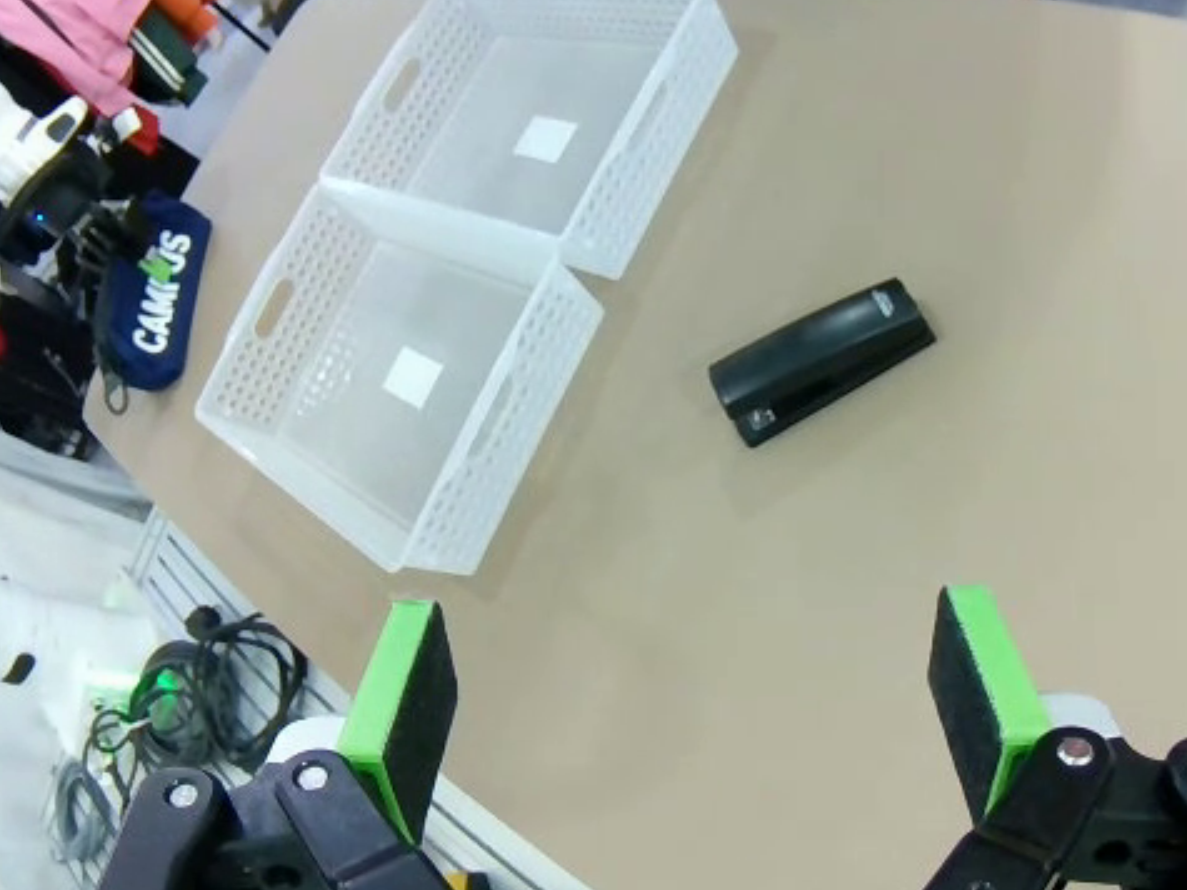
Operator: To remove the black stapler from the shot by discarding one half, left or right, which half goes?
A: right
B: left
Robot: A
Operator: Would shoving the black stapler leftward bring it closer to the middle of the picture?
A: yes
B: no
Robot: A
